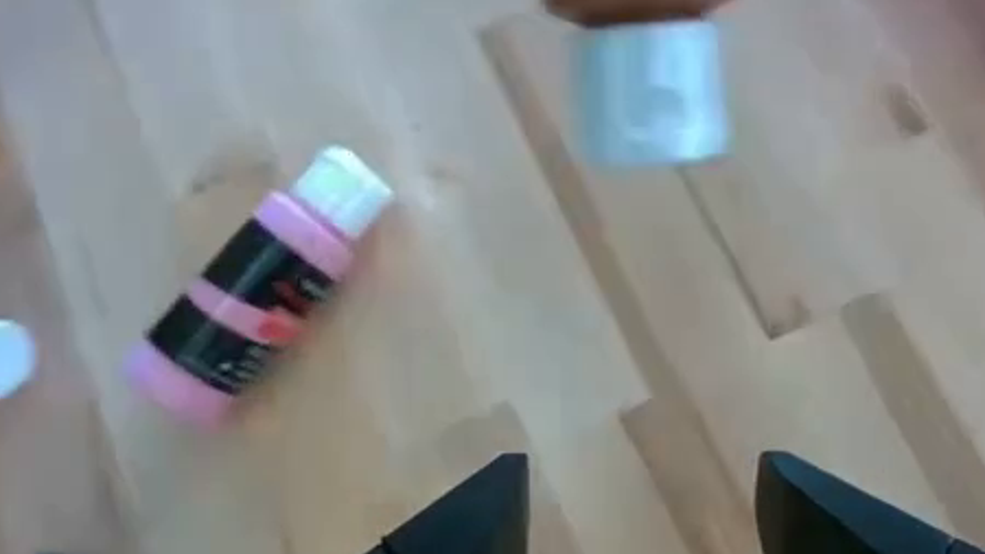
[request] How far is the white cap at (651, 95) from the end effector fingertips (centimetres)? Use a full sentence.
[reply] The Euclidean distance from the gripper fingertips to the white cap at (651, 95) is 6.2cm.
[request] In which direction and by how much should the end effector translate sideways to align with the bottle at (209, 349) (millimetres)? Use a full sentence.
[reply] With respect to the gripper tips, the lateral displacement of the bottle at (209, 349) is 129mm to the left.
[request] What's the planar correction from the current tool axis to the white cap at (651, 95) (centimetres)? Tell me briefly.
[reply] Move 0.1cm to the left and 5.6cm up.
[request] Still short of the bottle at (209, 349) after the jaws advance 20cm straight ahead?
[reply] no
